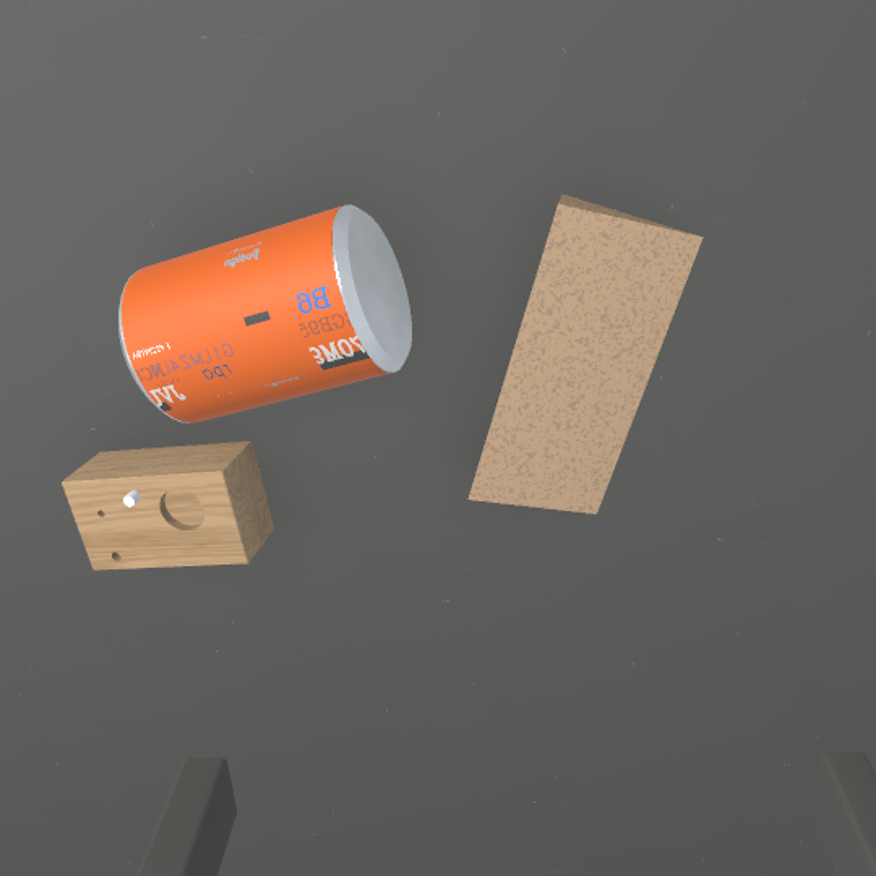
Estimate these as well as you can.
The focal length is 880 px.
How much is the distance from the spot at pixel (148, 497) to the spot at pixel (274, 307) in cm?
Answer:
About 15 cm.
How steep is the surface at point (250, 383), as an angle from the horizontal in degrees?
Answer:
About 32°.
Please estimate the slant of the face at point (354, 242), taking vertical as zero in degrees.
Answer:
About 1°.
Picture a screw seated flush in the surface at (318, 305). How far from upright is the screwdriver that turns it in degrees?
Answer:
About 9°.
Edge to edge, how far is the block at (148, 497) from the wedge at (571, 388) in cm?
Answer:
About 12 cm.
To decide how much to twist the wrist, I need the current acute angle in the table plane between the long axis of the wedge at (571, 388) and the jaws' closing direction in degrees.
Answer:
About 74°.
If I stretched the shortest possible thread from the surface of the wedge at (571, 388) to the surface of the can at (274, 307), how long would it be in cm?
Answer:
About 4 cm.
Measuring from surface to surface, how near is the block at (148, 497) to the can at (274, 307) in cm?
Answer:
About 3 cm.
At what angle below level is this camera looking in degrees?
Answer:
About 63°.
